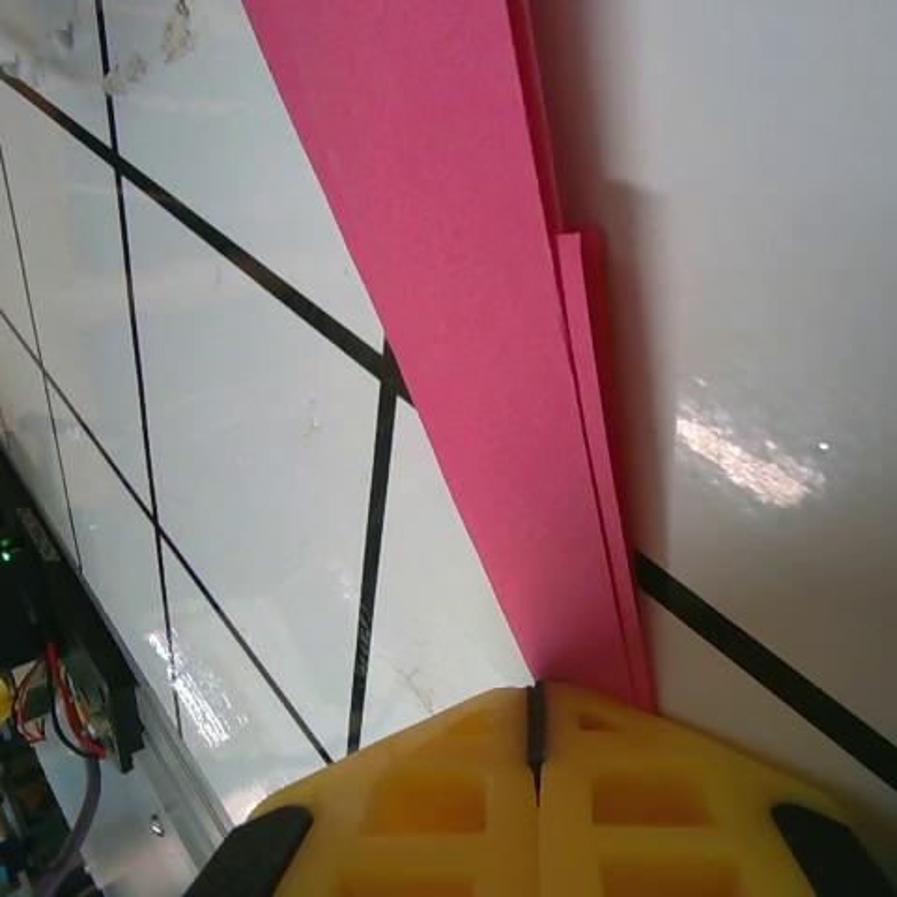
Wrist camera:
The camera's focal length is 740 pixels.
pre-approach gripper alignment for the pink paper at x=404, y=94: 15 millimeters to the left / 72 millimeters up
remaining fingertip advance to the pink paper at x=404, y=94: 20 millimeters
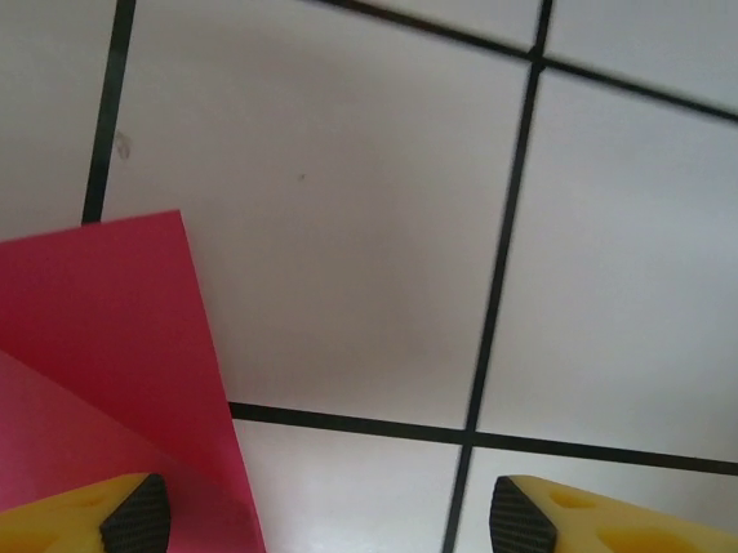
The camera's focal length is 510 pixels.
pre-approach gripper alignment for the paper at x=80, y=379: 55 millimeters to the left / 9 millimeters up
remaining fingertip advance to the paper: 25 millimeters
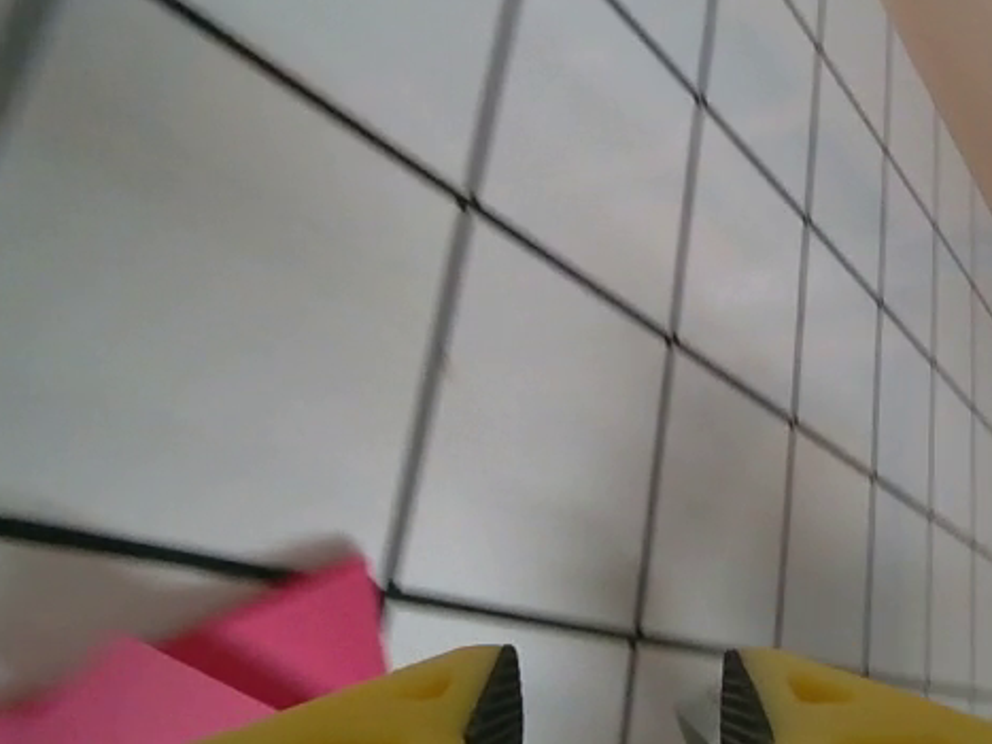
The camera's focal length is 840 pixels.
remaining fingertip advance to the pink paper at x=304, y=640: 58 millimeters
